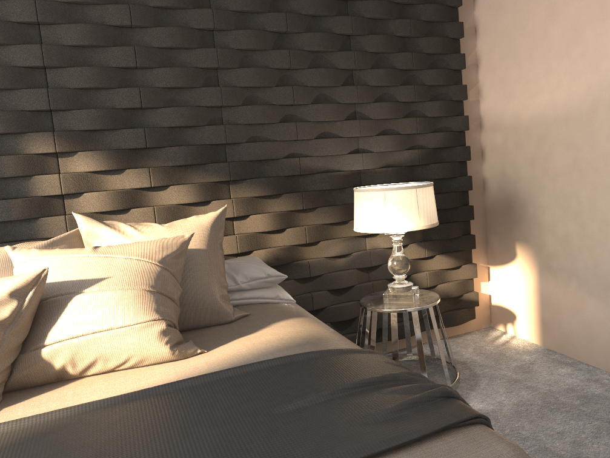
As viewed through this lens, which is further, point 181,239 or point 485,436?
point 181,239

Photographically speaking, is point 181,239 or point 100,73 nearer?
point 181,239

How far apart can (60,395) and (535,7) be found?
2994 millimetres

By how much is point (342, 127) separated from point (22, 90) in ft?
5.29

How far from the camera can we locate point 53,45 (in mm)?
2622

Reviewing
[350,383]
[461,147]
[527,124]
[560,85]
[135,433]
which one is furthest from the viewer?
[461,147]

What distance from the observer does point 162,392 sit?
1557mm

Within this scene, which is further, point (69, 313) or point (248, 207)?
point (248, 207)

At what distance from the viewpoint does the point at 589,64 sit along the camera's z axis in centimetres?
264

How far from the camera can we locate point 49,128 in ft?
8.79

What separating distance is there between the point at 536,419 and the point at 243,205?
1.83 meters

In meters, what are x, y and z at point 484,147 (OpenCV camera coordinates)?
(1.23, -0.56, 3.54)

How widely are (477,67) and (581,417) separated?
7.53ft

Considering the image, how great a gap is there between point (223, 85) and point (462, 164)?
1622 millimetres

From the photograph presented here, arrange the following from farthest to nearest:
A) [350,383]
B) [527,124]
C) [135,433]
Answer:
1. [527,124]
2. [350,383]
3. [135,433]

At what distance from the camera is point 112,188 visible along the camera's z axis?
2.78 m

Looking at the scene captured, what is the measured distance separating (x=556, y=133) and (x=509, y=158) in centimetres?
43

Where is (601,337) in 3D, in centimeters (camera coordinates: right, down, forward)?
(162, 60, 278)

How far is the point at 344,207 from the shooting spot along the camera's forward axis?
3.18m

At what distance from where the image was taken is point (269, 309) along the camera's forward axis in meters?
2.45

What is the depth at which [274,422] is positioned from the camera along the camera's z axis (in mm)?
1313

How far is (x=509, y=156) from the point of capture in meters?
3.32

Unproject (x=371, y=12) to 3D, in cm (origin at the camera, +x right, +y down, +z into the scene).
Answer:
(39, -129, 314)
